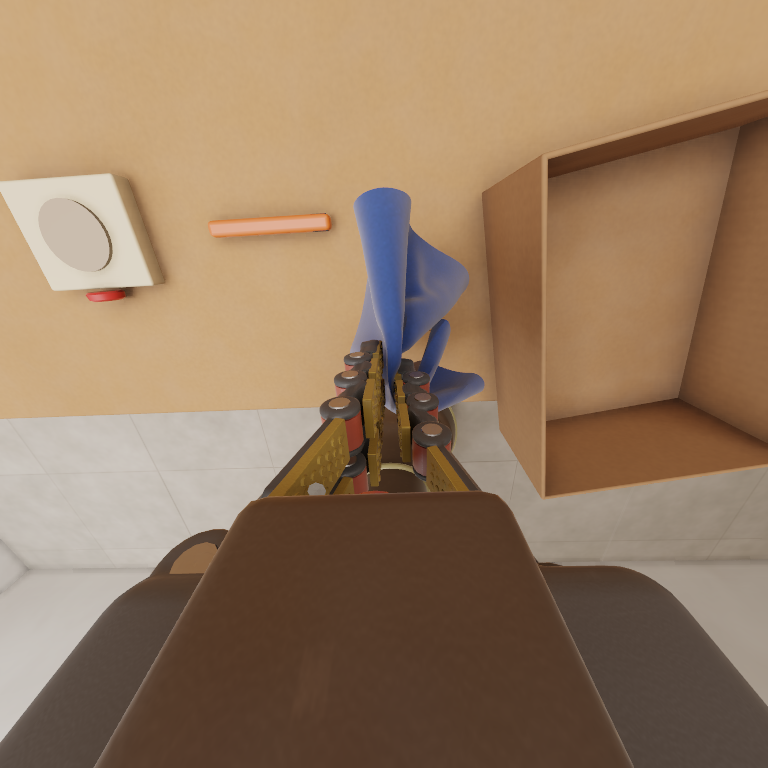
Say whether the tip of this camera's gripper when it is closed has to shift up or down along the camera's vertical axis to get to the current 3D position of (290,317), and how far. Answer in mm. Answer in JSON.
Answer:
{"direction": "up", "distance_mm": 82}

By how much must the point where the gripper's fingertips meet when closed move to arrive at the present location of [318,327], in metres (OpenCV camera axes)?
(-0.085, -0.071, 0.186)

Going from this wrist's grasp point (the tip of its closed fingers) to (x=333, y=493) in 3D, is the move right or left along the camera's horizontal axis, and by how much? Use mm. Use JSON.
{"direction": "left", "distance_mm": 21}

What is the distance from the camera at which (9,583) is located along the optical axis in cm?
172.5

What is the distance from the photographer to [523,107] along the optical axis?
0.26 meters

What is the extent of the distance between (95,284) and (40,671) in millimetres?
2241

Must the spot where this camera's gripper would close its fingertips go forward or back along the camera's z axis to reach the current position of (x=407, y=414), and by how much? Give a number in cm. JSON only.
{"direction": "back", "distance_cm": 4.9}

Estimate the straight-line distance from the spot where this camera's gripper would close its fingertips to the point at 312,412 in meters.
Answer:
1.16

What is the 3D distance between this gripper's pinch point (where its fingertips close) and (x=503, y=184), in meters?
0.20

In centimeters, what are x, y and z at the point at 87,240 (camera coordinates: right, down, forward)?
(-30.9, -15.0, 29.4)

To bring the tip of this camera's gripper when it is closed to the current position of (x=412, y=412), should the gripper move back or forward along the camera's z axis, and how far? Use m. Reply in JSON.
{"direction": "back", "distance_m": 0.048}

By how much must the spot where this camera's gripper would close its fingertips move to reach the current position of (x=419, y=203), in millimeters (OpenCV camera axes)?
(35, -189, 127)

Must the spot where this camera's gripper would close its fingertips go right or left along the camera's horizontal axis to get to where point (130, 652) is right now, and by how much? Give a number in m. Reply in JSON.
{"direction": "left", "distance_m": 0.036}

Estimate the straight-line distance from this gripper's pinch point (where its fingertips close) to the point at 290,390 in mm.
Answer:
261

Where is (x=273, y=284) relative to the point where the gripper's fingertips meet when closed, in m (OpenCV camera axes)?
(-0.133, -0.118, 0.165)

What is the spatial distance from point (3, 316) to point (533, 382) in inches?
24.85

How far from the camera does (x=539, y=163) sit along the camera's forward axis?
17.9 centimetres

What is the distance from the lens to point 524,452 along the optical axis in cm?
32.1

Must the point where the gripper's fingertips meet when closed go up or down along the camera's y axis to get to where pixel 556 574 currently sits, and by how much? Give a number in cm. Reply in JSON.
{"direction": "down", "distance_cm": 3.0}
